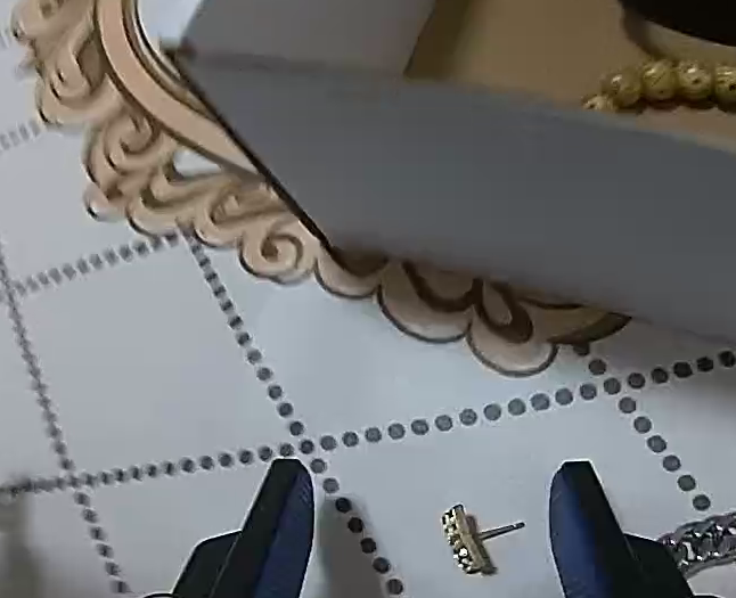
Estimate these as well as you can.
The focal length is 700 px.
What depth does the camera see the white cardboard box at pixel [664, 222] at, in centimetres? 9.2 cm.
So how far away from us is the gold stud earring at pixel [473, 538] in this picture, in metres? 0.131 m.
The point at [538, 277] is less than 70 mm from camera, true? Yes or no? No.
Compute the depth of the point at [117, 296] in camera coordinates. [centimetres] 17.5 cm.
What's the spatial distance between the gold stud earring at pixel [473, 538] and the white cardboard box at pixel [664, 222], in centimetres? 7.3 cm.
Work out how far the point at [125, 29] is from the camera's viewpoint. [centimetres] 21.4 cm.
